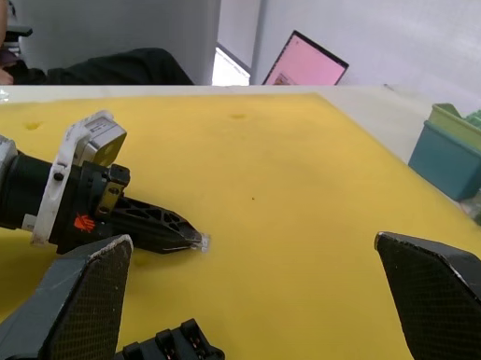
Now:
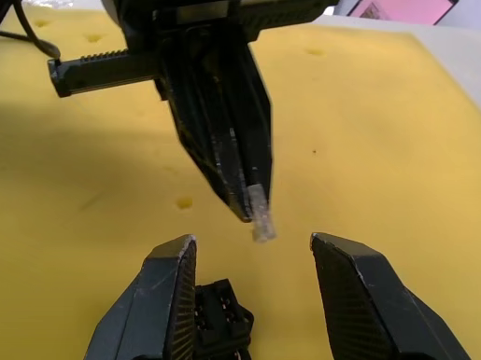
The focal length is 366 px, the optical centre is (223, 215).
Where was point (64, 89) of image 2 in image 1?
moved
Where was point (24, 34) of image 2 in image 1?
out of view
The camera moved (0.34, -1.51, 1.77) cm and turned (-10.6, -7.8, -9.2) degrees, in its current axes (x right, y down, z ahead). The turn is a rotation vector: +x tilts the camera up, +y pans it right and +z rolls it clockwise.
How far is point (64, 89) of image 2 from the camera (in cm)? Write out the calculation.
Match in image 1: it moved, so can't triangulate
Depth ≈ 14.3 cm
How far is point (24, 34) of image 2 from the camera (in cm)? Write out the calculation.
Match in image 1: out of view, so can't triangulate
Depth ≈ 36.6 cm
